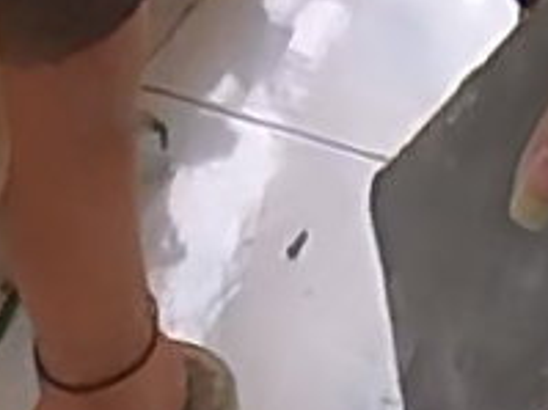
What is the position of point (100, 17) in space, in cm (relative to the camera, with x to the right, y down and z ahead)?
(-7.2, -7.8, 64.7)

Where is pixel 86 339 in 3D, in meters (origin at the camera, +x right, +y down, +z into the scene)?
(-0.097, 0.070, 0.811)

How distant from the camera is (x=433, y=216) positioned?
48.3 cm

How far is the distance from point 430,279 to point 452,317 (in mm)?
21

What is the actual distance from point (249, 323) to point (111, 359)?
0.578ft

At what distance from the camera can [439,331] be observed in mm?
459

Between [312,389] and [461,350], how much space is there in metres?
0.48

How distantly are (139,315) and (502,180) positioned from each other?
39.8 centimetres

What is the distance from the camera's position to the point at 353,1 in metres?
1.27

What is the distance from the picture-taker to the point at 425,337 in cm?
46.3

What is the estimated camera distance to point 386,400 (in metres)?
0.89

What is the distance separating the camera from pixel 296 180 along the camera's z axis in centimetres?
101.1

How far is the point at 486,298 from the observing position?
1.459 ft

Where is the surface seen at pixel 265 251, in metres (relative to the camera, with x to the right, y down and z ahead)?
(-0.005, 0.030, 1.005)

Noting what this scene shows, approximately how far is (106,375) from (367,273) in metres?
0.21

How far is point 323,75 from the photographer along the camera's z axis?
1.28 metres

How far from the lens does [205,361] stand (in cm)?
89.8

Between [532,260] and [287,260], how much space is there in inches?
22.14
